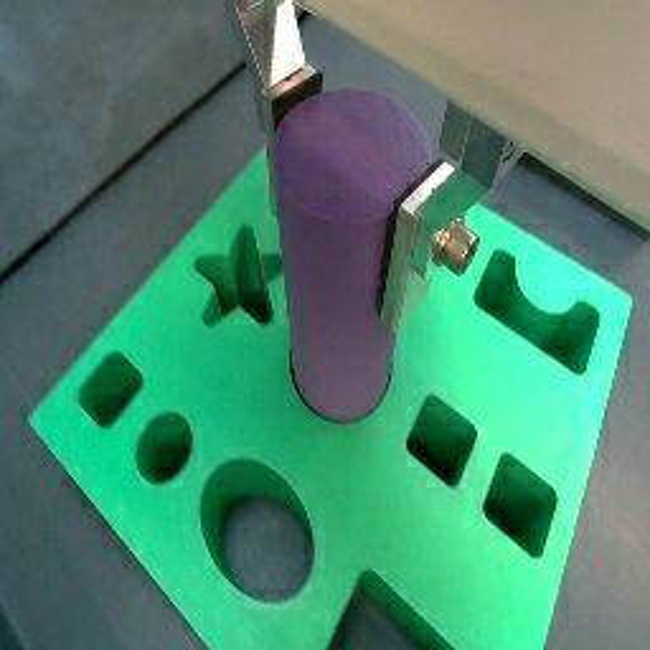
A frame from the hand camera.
| closer: the green board located at x=382, y=483 or the tall purple cylinder located at x=346, y=255 | the tall purple cylinder |
| pixel x=64, y=288 depth estimate | 28.1 cm |
| depth of pixel x=646, y=321 | 26.7 cm |
| nearer the camera, pixel x=577, y=440 or pixel x=87, y=87 | pixel x=577, y=440 |
| the tall purple cylinder located at x=346, y=255–pixel x=64, y=288 distance | 25.1 cm |
| pixel x=120, y=567 depth (from camera) | 20.5 cm |
| more distant: pixel x=237, y=171 or pixel x=69, y=486 | pixel x=237, y=171 |
| distance from pixel x=69, y=486 to the green board located at x=382, y=483 | 17.7 cm |
